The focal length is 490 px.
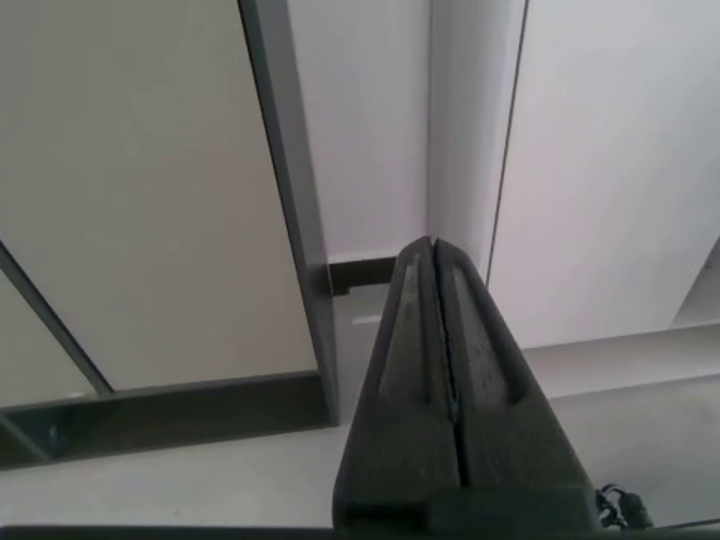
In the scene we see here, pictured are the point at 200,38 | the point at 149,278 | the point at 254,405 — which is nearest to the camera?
the point at 200,38

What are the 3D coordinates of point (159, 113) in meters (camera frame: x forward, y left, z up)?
(0.342, 0.135, 0.106)

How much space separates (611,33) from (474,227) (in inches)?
7.34

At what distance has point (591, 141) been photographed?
0.384 meters

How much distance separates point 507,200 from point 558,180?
0.046m

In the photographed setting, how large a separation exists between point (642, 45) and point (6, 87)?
1.396ft

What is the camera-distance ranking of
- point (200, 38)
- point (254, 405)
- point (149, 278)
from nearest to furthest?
point (200, 38) → point (149, 278) → point (254, 405)

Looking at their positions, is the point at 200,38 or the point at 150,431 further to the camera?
the point at 150,431

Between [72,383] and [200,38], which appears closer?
[200,38]

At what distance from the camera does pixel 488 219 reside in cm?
43.7

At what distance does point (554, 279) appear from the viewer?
493 mm

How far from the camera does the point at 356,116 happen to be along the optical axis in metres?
0.634

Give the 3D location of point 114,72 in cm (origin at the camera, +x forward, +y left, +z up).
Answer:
(32.1, 15.5, 12.5)

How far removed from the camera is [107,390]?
54.1 cm

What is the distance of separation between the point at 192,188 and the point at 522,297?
0.338m

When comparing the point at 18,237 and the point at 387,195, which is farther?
the point at 387,195

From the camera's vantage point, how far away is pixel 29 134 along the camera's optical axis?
0.343 metres

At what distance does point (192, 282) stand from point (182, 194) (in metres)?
0.095

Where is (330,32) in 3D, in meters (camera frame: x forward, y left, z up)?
(0.562, 0.032, 0.271)

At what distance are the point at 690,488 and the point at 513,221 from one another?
1.418 ft

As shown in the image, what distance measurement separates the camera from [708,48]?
336 millimetres

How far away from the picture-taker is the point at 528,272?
48.2cm

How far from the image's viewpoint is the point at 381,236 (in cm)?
77.0
